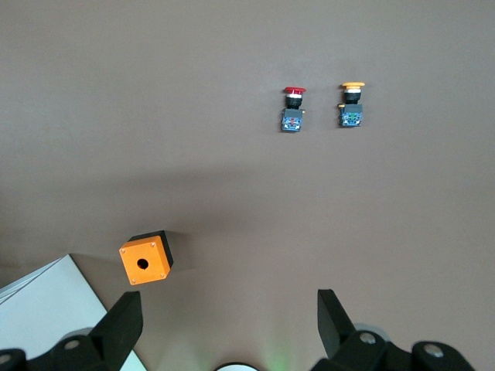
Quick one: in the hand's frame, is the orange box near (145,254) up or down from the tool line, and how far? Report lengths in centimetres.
11.2 centimetres down
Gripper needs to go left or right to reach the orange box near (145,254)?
Left
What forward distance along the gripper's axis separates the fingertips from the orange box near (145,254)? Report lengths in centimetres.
~38.4 centimetres
